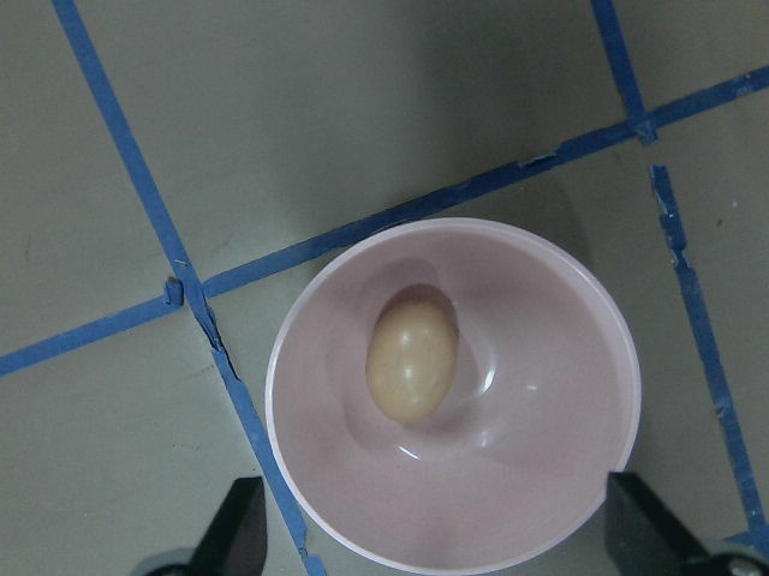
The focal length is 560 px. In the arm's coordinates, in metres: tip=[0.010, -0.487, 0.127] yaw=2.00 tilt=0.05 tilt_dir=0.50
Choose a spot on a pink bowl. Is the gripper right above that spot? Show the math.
Pink bowl: pixel (469, 491)
Where the gripper would land: (414, 382)
Offset right in the picture ≈ 0.026 m
Offset up in the picture ≈ -0.054 m
Picture right, in the arm's axes = (cos(yaw), sin(yaw)) = (cos(2.00), sin(2.00)) = (-0.416, 0.909)
Picture up, in the arm's axes = (-sin(yaw), cos(yaw)) = (-0.909, -0.416)
Move = offset right * picture right + offset up * picture up = 0.026 * (-0.416, 0.909) + (-0.054) * (-0.909, -0.416) = (0.038, 0.046) m
New position = tip + move = (0.010, -0.487) + (0.038, 0.046) = (0.048, -0.441) m
Distance to move = sqrt(0.038^2 + 0.046^2) = 0.060 m
Lined up (within 0.02 m)? 0.060 >= 0.02, so no
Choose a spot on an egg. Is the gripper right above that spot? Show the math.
Egg: pixel (412, 347)
Where the gripper would land: (414, 382)
Offset right in the picture ≈ -0.001 m
Offset up in the picture ≈ 0.016 m
Picture right, in the arm's axes = (cos(yaw), sin(yaw)) = (cos(2.00), sin(2.00)) = (-0.416, 0.909)
Picture up, in the arm's axes = (-sin(yaw), cos(yaw)) = (-0.909, -0.416)
Move = offset right * picture right + offset up * picture up = -0.001 * (-0.416, 0.909) + 0.016 * (-0.909, -0.416) = (-0.014, -0.008) m
New position = tip + move = (0.010, -0.487) + (-0.014, -0.008) = (-0.004, -0.495) m
Distance to move = sqrt((-0.014)^2 + (-0.008)^2) = 0.016 m
Lined up (within 0.02 m)? 0.016 < 0.02, so yes
